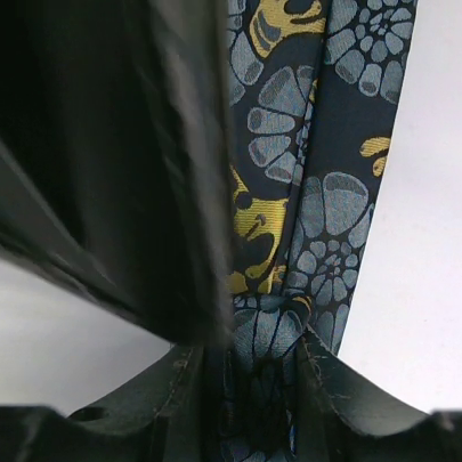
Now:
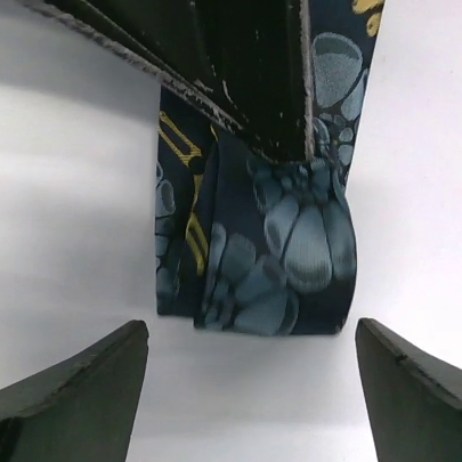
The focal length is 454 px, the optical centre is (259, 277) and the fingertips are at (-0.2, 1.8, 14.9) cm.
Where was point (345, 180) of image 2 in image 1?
[348, 302]
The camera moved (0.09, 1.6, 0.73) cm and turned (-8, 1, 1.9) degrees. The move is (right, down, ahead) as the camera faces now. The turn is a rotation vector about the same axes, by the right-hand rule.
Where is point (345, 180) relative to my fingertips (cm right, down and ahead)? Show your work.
In image 1: (348, 302)
Lens distortion: small
Corrected for the turn = (348, 302) rotated by (8, -1, -1.9) degrees = (340, 236)
Shift in y = 236 − 180 = 56 px
Pixels from centre = 236 − 277 = -41 px
Depth = (focal length × move down − pixels from centre × move ahead) / shift = (454 × 1.6 − (-41) × 0.73) / 56 = (726.4 − (-29.93)) / 56 = 756.33 / 56 = 13.5 cm
Right of the camera = (x − centre x) × depth / focal length = (345 − 259) × 13.5 / 454 = 2.6 cm
Down from the camera = (y − centre y) × depth / focal length = (180 − 277) × 13.5 / 454 = -2.9 cm
Offset = (right, down, depth) − fingertips = (2.6, -2.9, 13.5) − (-0.2, 1.8, 14.9) = (2.8, -4.7, -1.4) cm
Is that point where the fingertips would close? no
